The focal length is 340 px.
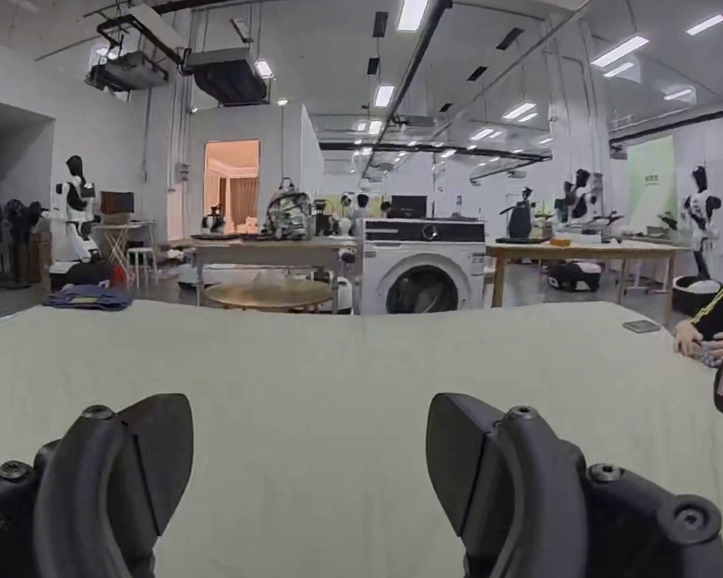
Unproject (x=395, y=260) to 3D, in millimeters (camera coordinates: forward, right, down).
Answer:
(1521, 152, -127)

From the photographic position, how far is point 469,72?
820.6 cm

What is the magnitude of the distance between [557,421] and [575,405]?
0.225ft

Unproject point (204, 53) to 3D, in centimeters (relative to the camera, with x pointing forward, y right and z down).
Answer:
(406.7, -240.4, -374.8)

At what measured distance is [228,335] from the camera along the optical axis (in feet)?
2.567

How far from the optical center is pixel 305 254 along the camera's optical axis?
1.612 metres

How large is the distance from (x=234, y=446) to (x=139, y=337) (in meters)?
0.468

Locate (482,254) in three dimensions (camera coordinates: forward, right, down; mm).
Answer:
(1549, 580, -149)

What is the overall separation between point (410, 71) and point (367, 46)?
238.0cm

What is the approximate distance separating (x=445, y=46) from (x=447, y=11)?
1.616m

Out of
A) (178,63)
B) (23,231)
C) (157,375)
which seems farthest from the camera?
(178,63)

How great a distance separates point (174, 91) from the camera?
16.022 ft

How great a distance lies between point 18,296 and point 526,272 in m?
7.676

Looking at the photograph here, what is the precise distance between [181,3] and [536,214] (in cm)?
709.2

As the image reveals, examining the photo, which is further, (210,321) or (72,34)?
(72,34)

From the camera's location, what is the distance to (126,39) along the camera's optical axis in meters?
3.551

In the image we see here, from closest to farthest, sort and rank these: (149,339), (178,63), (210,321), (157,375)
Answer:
(157,375)
(149,339)
(210,321)
(178,63)

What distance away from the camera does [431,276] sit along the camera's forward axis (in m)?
1.599

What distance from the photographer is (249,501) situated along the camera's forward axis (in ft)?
1.009

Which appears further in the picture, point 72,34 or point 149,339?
point 72,34

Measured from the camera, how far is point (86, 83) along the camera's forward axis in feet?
11.223

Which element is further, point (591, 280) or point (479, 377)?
point (591, 280)

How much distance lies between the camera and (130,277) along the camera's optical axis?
3.761 metres
